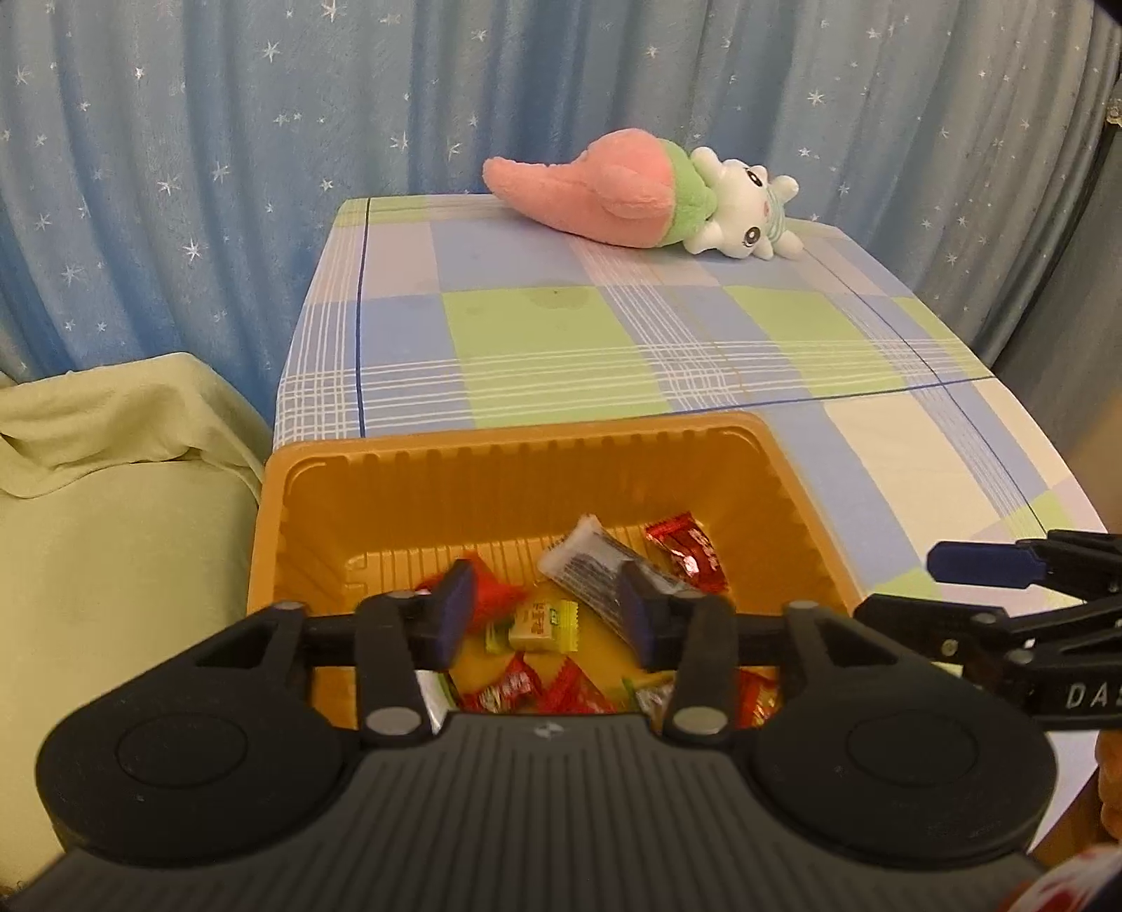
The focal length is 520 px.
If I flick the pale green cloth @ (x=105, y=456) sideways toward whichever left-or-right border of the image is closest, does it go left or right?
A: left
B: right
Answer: A
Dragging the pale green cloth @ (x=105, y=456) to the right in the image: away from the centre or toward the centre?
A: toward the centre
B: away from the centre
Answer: A
